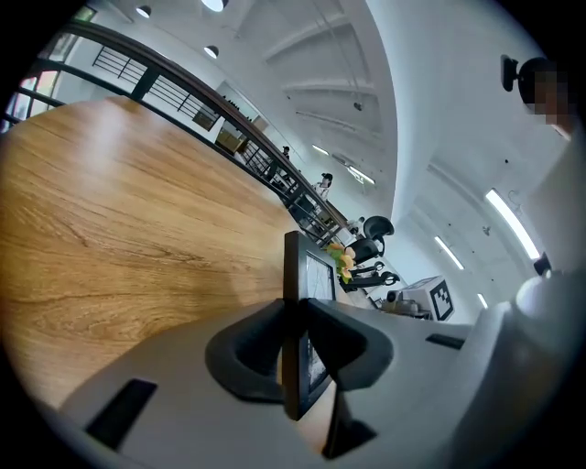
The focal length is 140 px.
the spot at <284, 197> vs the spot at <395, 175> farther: spot at <395, 175>
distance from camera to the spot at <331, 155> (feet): 17
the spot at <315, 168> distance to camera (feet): 18
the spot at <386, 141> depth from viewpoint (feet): 4
